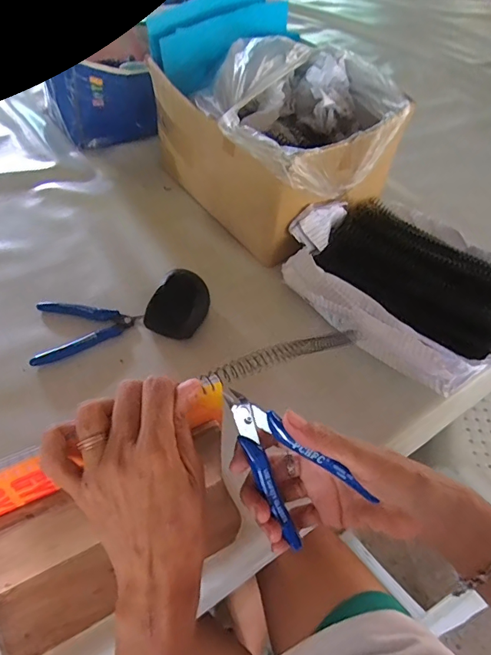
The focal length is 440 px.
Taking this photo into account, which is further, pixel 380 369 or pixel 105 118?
pixel 105 118

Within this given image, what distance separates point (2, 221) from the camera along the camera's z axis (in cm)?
59.3

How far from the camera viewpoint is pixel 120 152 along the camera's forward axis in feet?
2.247

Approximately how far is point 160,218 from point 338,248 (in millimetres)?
248

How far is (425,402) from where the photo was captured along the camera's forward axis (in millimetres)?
448

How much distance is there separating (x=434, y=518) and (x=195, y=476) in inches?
6.43

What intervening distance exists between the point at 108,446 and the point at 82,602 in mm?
176

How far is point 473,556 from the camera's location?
30.4 centimetres

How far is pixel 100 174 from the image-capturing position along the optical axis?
654 millimetres

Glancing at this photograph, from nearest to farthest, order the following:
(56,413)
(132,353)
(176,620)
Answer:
(176,620) → (56,413) → (132,353)

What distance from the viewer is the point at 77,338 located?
0.493 metres

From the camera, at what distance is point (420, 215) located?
634 mm

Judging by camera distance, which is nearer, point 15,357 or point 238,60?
point 15,357

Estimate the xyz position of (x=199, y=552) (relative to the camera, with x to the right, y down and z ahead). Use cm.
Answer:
(-2.7, 13.4, 26.5)

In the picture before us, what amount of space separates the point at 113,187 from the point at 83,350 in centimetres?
27.5

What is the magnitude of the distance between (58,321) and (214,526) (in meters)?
0.283

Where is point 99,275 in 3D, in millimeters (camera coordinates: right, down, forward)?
(-182, -64, 554)

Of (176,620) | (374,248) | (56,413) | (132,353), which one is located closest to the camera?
(176,620)

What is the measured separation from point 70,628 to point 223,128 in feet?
1.567

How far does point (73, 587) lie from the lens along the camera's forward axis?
353mm

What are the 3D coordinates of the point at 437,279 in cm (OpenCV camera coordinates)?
(22.1, -5.5, 51.2)

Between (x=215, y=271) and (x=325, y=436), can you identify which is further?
(x=215, y=271)

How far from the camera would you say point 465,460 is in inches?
27.80
